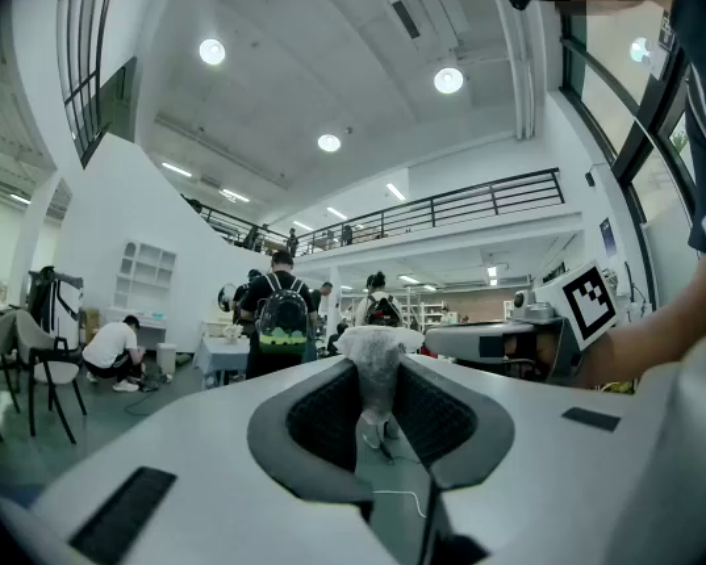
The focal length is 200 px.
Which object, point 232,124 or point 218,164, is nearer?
point 232,124

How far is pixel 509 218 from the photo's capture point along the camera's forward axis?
130.08 inches

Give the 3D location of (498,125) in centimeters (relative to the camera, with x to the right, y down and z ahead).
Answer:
(396.0, -428.4, 359.9)

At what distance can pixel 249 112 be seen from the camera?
4.839 m

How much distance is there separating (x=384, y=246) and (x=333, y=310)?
2659 mm

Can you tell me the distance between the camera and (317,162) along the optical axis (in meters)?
7.157

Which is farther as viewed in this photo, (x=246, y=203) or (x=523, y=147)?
(x=246, y=203)

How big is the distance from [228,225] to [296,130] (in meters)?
4.419

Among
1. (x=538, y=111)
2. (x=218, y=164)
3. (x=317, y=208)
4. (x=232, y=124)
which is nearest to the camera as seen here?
(x=538, y=111)

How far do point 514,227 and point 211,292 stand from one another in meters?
7.225

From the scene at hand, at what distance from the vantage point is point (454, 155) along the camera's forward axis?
4.667 m

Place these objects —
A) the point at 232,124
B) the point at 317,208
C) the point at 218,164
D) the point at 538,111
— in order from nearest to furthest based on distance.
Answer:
the point at 538,111 → the point at 232,124 → the point at 218,164 → the point at 317,208

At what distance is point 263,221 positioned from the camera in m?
10.704

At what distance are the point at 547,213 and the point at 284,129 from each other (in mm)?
8101

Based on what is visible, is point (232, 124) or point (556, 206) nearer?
point (556, 206)

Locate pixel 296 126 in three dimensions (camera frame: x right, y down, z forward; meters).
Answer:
(-2.077, -5.228, 5.548)

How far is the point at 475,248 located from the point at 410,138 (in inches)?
164.70

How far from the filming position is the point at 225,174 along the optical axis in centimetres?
786.7

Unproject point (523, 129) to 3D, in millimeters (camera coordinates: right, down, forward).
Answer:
(4310, -3847, 3083)

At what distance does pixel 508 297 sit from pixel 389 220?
7.455 meters

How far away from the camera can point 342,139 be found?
5976 millimetres

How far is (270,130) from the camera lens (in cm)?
568.6

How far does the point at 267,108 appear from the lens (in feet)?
15.617
